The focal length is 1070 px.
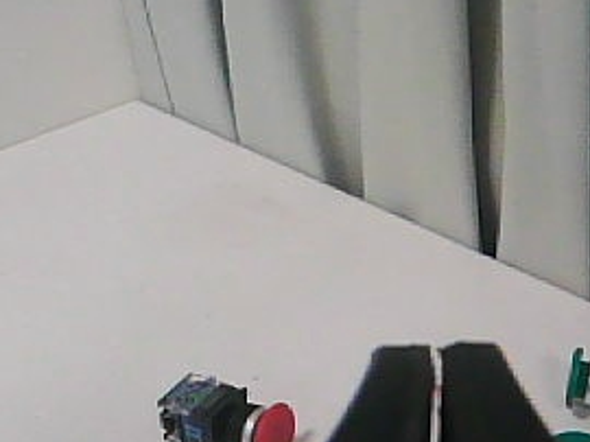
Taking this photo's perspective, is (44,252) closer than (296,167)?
Yes

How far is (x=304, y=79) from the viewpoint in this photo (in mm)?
911

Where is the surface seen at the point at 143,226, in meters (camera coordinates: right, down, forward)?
(-0.122, 0.004, 0.902)

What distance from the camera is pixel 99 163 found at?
0.99 meters

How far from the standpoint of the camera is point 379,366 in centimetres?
10.7

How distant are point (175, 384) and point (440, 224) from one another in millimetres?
253

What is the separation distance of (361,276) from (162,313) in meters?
0.15

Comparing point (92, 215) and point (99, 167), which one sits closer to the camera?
point (92, 215)

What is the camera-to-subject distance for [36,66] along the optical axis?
1014 mm

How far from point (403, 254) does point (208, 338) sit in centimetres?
16.8

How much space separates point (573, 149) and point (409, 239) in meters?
0.19

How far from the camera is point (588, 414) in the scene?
26.43 inches

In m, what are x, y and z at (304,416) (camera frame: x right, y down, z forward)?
(0.007, 0.124, 0.696)

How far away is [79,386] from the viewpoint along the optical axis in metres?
0.74

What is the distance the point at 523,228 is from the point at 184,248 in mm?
268

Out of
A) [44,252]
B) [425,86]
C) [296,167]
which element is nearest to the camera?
[425,86]

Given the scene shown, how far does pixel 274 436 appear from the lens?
64.8 cm

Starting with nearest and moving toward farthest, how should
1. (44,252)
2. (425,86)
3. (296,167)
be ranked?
(425,86), (44,252), (296,167)

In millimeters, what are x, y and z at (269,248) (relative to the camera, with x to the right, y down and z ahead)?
(-19, 21, 861)

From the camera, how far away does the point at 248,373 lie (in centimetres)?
73.5

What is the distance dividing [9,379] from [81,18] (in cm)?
40.0

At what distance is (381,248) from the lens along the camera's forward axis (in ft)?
2.79
